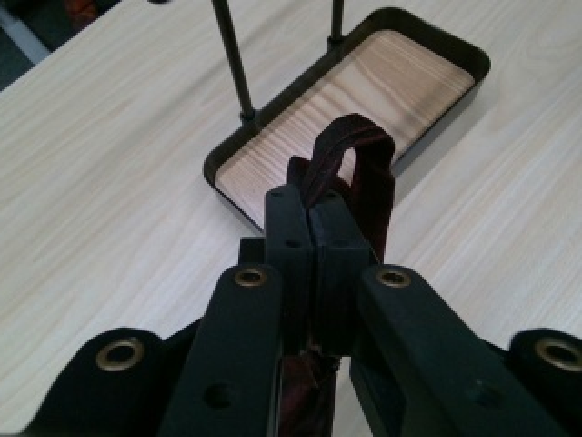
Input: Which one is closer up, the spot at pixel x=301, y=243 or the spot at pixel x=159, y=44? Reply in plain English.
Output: The spot at pixel x=301, y=243, it seems.
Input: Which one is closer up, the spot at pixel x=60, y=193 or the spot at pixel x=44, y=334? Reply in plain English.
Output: The spot at pixel x=44, y=334, it seems.
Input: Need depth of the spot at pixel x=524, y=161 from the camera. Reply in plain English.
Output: Estimated at 0.278m.
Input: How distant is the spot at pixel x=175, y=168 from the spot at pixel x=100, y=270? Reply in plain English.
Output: Estimated: 0.093m.
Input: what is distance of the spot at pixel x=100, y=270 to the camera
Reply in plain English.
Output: The spot at pixel x=100, y=270 sits about 0.276m away.
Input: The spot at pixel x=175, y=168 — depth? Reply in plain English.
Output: 0.304m, roughly.
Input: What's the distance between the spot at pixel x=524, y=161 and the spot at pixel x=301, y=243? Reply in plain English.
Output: Best guess: 0.252m.
